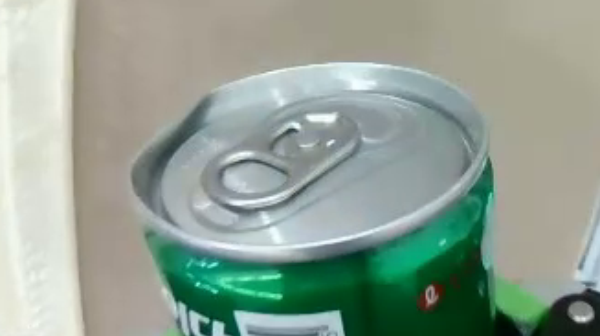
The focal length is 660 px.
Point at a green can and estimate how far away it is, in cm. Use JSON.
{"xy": [314, 204], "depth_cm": 10.2}
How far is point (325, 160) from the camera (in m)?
0.110
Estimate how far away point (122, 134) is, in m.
0.398
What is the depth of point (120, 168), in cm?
40.4
